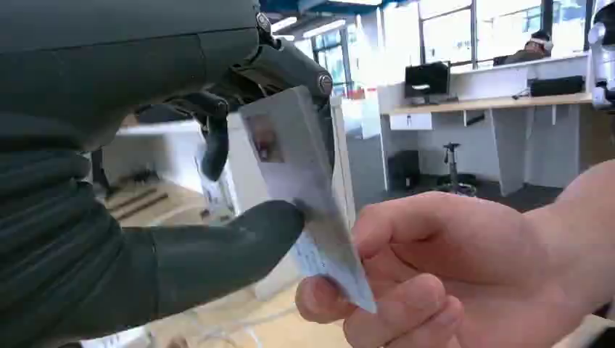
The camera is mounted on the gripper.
| range to point (x=241, y=166) | 39.0 cm. |
